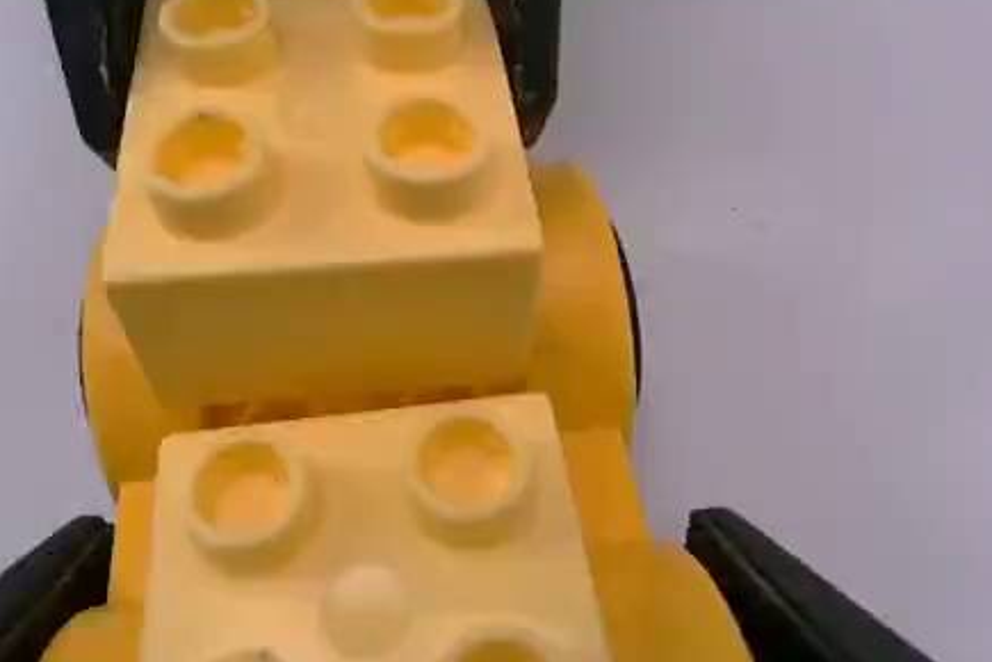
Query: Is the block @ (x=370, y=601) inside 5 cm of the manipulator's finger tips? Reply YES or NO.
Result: YES.
